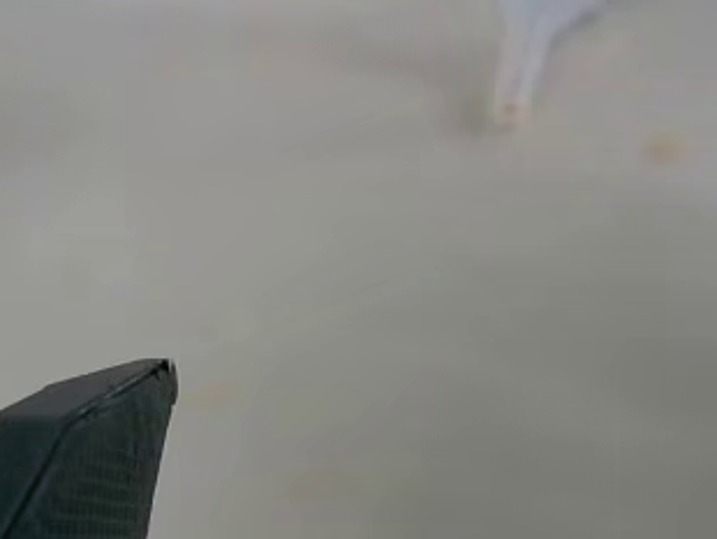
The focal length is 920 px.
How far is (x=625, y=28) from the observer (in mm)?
267

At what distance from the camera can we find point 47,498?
0.069 metres

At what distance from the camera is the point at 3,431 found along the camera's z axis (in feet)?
0.244

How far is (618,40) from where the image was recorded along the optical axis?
262mm

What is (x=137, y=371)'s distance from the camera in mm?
94

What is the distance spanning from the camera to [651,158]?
8.37 inches

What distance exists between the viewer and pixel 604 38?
263mm

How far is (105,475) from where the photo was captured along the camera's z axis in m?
0.081

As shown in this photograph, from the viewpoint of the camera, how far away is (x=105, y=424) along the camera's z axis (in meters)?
0.081
